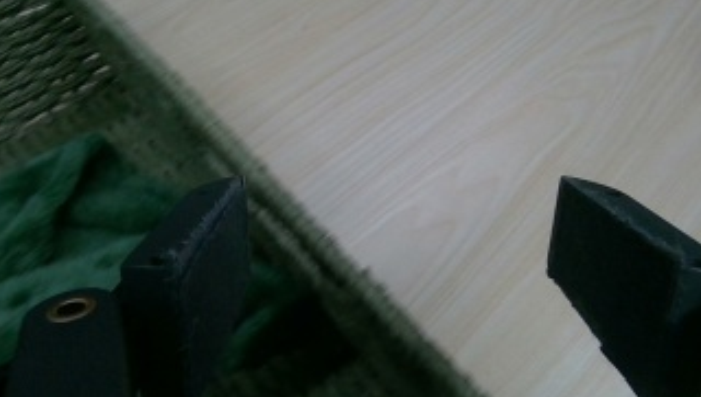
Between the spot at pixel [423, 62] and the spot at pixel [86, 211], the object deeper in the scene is the spot at pixel [423, 62].
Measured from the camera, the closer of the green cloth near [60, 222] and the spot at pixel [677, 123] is the green cloth near [60, 222].
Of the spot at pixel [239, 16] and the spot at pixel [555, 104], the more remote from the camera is the spot at pixel [239, 16].
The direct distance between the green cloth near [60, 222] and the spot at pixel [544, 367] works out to 25.4 centimeters.
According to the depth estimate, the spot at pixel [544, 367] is 23.5 centimeters from the camera.
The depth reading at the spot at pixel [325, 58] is 34.1 centimeters.
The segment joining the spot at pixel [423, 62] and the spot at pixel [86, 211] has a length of 23.5 centimeters.
